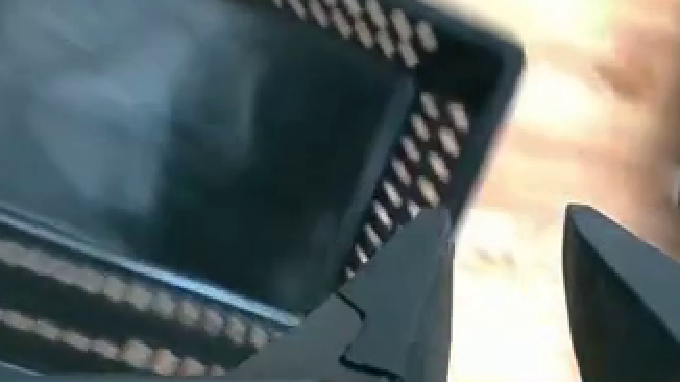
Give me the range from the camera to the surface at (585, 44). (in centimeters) In this image, the depth of the surface at (585, 44) is roughly 21.5 centimeters.
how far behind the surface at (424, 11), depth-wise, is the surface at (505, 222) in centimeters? The depth of the surface at (505, 222) minus the depth of the surface at (424, 11) comes out to 7.1 centimeters.
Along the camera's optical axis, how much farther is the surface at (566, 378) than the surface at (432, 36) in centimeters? The depth of the surface at (566, 378) exceeds that of the surface at (432, 36) by 7.1 centimeters.
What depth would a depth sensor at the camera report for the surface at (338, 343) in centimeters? In this image, the depth of the surface at (338, 343) is roughly 6.5 centimeters.
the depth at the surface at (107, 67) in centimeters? The surface at (107, 67) appears at a camera distance of 21.0 centimeters.
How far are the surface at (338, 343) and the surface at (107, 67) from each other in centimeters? The distance from the surface at (338, 343) to the surface at (107, 67) is 16.8 centimeters.
